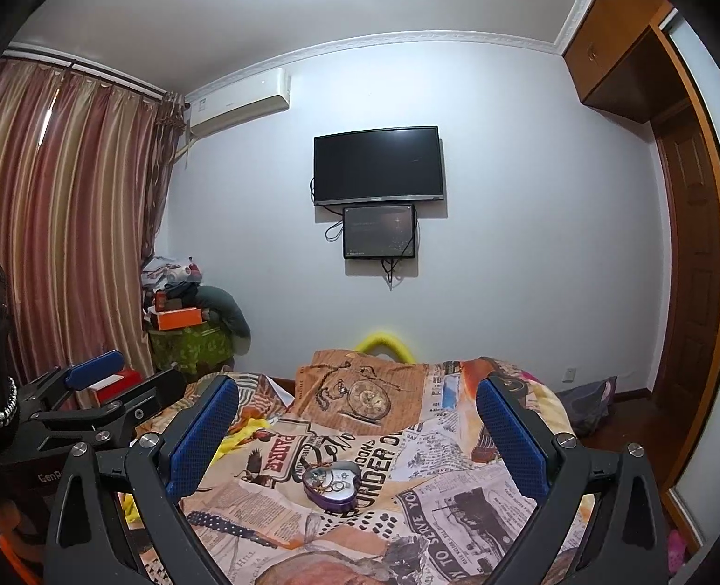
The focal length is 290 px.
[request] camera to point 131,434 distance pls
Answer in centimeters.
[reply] approx. 8.1 centimeters
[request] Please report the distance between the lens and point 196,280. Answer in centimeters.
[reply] approx. 165.1 centimeters
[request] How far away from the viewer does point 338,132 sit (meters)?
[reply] approx. 1.597 meters
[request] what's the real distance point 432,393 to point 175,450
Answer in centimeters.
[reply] approx. 90.2 centimeters
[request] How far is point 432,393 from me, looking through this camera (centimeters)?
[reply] approx. 87.4 centimeters
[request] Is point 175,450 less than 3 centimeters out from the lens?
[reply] no
